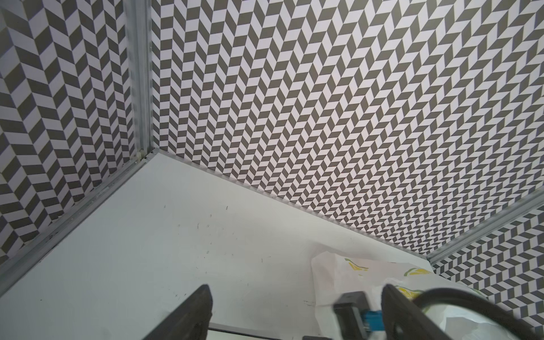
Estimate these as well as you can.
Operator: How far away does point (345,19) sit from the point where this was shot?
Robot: Point (345,19) sits about 14.7 inches away.
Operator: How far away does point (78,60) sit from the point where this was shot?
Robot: Point (78,60) sits about 12.2 inches away.
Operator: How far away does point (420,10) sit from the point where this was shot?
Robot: Point (420,10) sits about 14.2 inches away.
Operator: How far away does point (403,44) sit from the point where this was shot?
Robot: Point (403,44) sits about 15.5 inches away.
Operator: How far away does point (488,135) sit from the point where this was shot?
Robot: Point (488,135) sits about 19.7 inches away.
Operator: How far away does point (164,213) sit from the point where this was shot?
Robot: Point (164,213) sits about 18.3 inches away.
